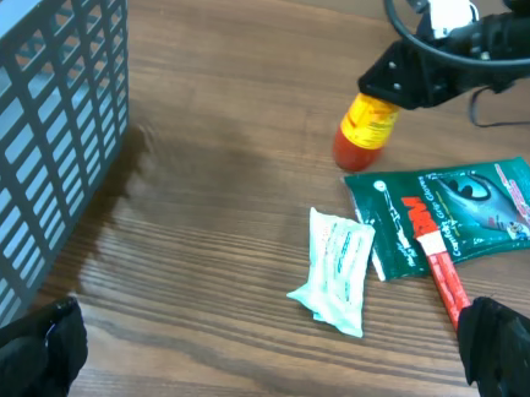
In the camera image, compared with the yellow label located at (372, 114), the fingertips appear lower.
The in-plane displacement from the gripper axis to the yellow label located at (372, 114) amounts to 4.1 inches right and 2.4 inches down.
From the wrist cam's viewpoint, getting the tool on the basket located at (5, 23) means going up.
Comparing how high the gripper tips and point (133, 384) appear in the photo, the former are higher.
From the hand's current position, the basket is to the left.
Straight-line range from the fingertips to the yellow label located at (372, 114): 15.0 inches.
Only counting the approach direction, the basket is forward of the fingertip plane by 5.1 inches.
